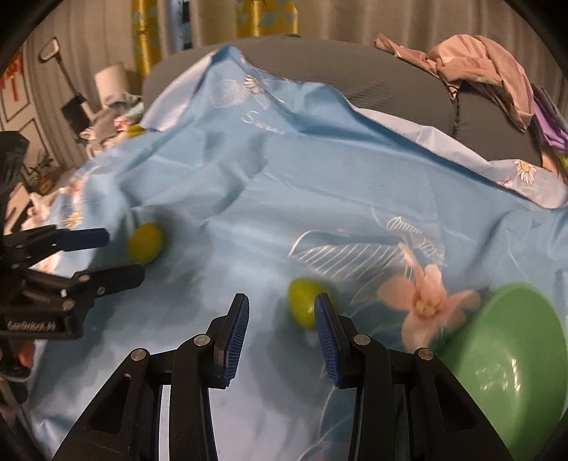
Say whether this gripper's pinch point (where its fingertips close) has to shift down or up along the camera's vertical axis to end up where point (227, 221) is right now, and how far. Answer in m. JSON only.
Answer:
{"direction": "up", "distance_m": 0.056}

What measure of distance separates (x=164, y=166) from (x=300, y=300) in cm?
30.5

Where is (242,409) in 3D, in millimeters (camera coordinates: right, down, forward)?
(-29, 119, 122)

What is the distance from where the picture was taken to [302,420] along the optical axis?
116 mm

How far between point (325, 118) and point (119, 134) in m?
0.595

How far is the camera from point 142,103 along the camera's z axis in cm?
45.2

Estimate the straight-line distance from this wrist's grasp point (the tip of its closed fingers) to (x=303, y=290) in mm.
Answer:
30

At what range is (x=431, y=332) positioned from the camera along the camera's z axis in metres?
0.116

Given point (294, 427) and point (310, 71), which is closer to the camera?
point (294, 427)

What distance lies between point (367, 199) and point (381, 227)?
46mm

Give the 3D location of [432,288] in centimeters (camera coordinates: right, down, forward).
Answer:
(13.6, 4.1, 16.1)

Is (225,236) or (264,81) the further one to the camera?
(264,81)

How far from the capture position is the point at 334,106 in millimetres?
318

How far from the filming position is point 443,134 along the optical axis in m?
0.282

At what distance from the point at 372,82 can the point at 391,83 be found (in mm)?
39

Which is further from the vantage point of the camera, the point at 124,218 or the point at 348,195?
the point at 348,195

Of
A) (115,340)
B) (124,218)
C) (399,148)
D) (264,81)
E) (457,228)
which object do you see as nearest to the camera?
(115,340)

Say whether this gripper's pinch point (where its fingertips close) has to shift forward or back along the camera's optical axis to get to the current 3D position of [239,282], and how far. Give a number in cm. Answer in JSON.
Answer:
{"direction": "forward", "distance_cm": 5.7}

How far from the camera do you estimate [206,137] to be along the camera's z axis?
0.319 metres

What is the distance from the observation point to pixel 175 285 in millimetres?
185

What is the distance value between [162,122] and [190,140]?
0.647 feet

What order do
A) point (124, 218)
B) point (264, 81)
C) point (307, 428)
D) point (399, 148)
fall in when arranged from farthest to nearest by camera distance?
point (399, 148) → point (264, 81) → point (124, 218) → point (307, 428)

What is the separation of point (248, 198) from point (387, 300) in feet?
0.581

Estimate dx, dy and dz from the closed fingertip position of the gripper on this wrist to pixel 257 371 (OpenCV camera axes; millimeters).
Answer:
(-20, 58, 12)

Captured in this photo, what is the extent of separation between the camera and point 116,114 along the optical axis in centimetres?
43.2

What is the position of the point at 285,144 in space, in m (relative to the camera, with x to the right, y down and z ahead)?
(0.005, -0.163, 0.338)

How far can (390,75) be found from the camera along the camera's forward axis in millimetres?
283
